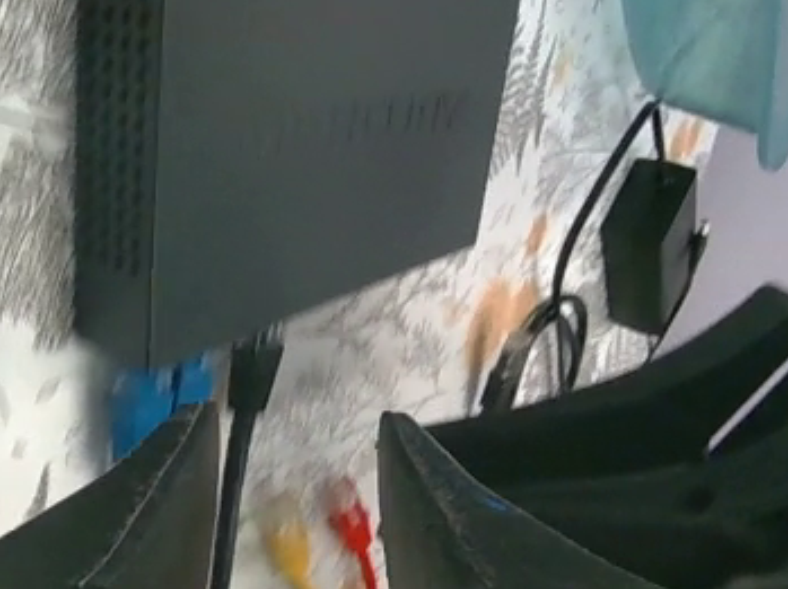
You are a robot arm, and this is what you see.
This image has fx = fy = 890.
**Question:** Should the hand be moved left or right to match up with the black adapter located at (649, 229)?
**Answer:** Right

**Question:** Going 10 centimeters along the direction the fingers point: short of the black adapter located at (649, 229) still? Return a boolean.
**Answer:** True

